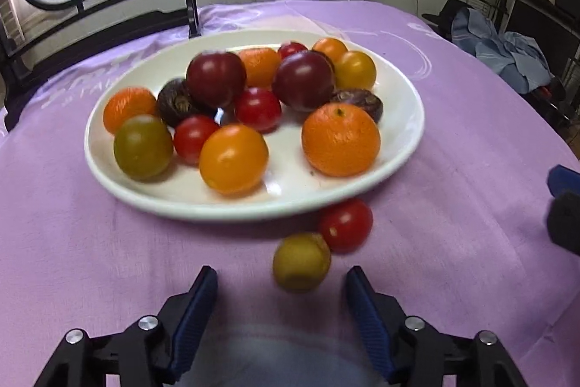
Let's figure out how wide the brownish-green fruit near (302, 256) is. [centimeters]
I'd say 2.5 centimeters.
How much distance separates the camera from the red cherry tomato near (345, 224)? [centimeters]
About 12.0 centimeters from the camera.
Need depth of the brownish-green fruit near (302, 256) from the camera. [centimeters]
Its depth is about 10.9 centimeters.
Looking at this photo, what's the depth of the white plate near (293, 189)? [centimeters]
About 14.7 centimeters.
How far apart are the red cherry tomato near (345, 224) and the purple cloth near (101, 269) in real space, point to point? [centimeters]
approx 13.6 centimeters
